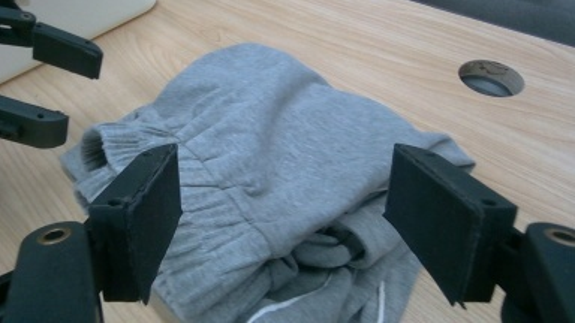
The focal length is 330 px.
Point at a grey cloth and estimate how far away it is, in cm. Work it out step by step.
Pixel: (253, 138)
Edges: (106, 122), (413, 278)
Apparent size = sqrt((413 - 106)**2 + (278 - 122)**2) = 344 px
Actual size ~ 19.4 cm
Depth = focal length * actual size / apparent size = 330 * 19.4 / 344 = 18.6 cm
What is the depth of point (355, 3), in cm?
37.3
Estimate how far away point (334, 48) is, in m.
0.322
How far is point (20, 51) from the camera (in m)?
0.317
